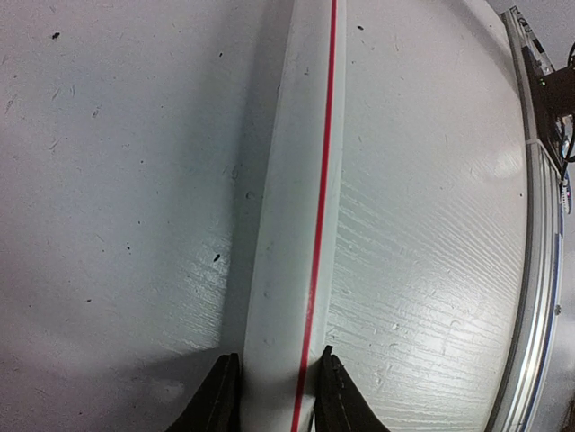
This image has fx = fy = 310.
Say how far the spot at (x=384, y=219) is from the spot at (x=453, y=118). Use a full sentence. -> Measured in 3D, the distance from the spot at (x=384, y=219) to the spot at (x=453, y=118) is 10.9 centimeters.
the spot at (x=65, y=209) vs the spot at (x=453, y=118), which is further away
Use a full sentence. -> Measured from the camera, the farther of the spot at (x=65, y=209) and the spot at (x=453, y=118) is the spot at (x=453, y=118).
Kindly provide the distance between the spot at (x=455, y=268) and the spot at (x=340, y=227). Use a full sentence. -> Measured point to point, the spot at (x=455, y=268) and the spot at (x=340, y=227) are 8.9 centimeters apart.
Depth estimate for the spot at (x=508, y=196), please. Use a full sentence. -> The distance between the lens and the spot at (x=508, y=196) is 21.0 centimeters.
